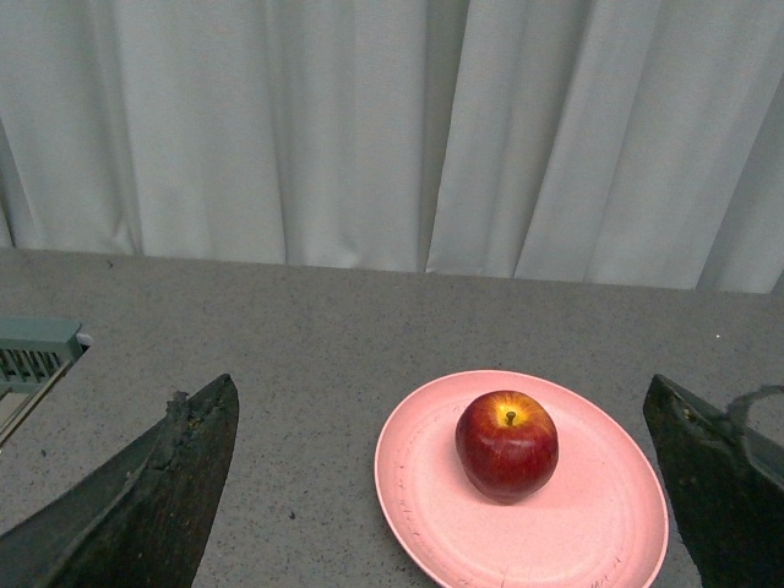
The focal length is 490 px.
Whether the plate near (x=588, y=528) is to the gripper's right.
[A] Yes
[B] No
A
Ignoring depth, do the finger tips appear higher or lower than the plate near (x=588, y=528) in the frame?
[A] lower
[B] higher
B
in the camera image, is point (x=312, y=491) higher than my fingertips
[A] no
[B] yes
A
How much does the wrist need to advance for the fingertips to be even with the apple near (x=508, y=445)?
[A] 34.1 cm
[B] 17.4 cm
B
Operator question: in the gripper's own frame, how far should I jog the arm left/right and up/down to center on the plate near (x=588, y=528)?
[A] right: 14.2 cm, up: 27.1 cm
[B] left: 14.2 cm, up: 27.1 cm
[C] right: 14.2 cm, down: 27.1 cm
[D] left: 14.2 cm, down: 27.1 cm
C
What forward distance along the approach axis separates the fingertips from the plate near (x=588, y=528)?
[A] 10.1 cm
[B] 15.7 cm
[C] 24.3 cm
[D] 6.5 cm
B
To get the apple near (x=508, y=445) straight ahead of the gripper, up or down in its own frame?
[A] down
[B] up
A
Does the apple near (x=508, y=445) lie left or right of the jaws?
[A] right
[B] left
A
